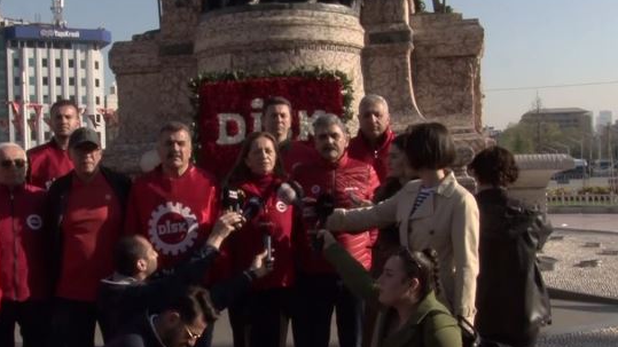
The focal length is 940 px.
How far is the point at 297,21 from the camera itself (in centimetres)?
939

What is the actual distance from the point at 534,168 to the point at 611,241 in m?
5.65

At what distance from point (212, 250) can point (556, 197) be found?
2964 centimetres

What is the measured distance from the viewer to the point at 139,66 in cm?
1147

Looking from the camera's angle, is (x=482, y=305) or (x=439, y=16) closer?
(x=482, y=305)

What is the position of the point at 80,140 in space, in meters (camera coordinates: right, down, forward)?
(-1.22, -0.18, 4.99)

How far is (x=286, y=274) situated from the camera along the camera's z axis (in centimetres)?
501

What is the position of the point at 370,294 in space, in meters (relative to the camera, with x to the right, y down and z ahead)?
(0.27, 0.53, 4.12)

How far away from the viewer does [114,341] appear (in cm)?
360

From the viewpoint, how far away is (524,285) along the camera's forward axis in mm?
4369

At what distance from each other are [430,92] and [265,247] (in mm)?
6616

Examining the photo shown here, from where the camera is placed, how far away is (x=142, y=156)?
10.2 meters

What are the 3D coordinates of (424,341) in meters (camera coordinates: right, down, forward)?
(0.44, 0.64, 3.55)

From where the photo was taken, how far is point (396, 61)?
10750 mm

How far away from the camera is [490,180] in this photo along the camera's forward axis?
4453 millimetres

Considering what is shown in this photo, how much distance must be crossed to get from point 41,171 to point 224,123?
2.77 m

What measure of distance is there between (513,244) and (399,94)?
253 inches

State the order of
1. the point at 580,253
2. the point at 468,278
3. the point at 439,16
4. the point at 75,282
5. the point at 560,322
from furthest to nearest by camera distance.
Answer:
1. the point at 580,253
2. the point at 439,16
3. the point at 560,322
4. the point at 75,282
5. the point at 468,278

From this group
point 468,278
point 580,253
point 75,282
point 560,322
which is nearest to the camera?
point 468,278

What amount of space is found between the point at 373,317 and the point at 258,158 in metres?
1.02

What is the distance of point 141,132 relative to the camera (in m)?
11.3

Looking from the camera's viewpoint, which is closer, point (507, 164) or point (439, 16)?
point (507, 164)

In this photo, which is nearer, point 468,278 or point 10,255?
point 468,278
